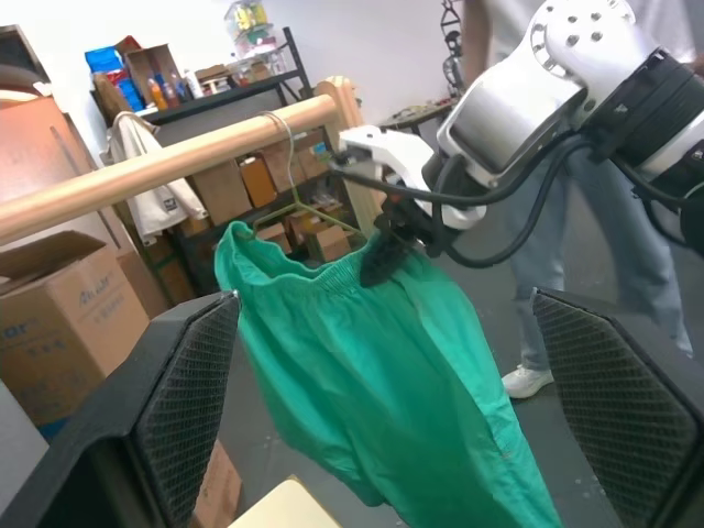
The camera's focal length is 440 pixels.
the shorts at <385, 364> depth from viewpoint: 36.7 centimeters
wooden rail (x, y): <166, 165>
